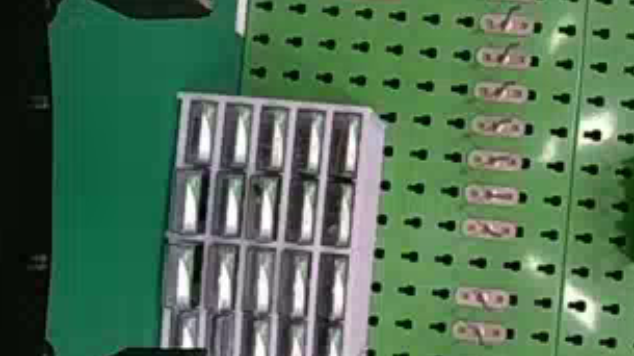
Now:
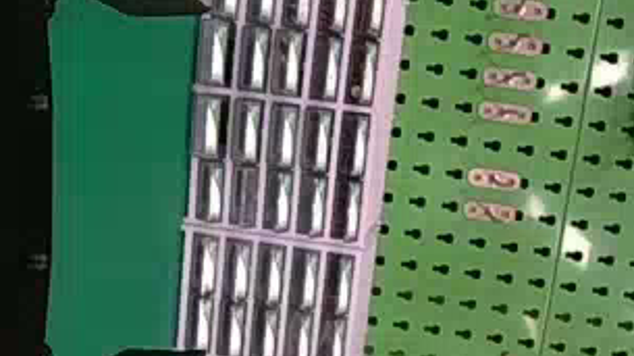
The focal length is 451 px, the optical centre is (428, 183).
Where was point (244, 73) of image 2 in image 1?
[218, 219]
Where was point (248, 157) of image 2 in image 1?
[222, 306]
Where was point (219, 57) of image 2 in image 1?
[192, 204]
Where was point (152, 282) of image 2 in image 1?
out of view
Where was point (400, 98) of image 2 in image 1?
[381, 220]
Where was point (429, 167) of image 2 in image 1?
[414, 288]
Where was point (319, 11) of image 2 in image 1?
[293, 153]
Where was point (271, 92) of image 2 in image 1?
[246, 236]
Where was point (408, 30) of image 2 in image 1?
[387, 151]
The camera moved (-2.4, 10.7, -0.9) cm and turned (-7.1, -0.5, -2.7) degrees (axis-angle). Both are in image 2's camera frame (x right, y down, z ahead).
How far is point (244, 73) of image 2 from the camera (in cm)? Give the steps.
Match in image 1: (218, 219)
Lens distortion: small
With the camera's turn undone = (218, 219) rotated by (7.1, 0.5, 2.7) degrees = (223, 153)
Disparity in y = 153 - 73 = 80 px
Pixels from centre = 153 - 183 = -30 px
Depth = (focal length * move down - pixels from centre * move ahead) / disparity = (451 * 10.7 - (-30) * (-0.9)) / 80 = (4825.7 - 27) / 80 = 4798.7 / 80 = 60.0 cm
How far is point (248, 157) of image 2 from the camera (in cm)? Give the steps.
Match in image 1: (222, 306)
Lens distortion: small
With the camera's turn undone = (222, 306) rotated by (7.1, 0.5, 2.7) degrees = (228, 238)
Disparity in y = 238 - 157 = 81 px
Pixels from centre = 238 - 183 = 55 px
Depth = (focal length * move down - pixels from centre * move ahead) / disparity = (451 * 10.7 - 55 * (-0.9)) / 81 = (4825.7 - (-49.5)) / 81 = 4875.2 / 81 = 60.2 cm
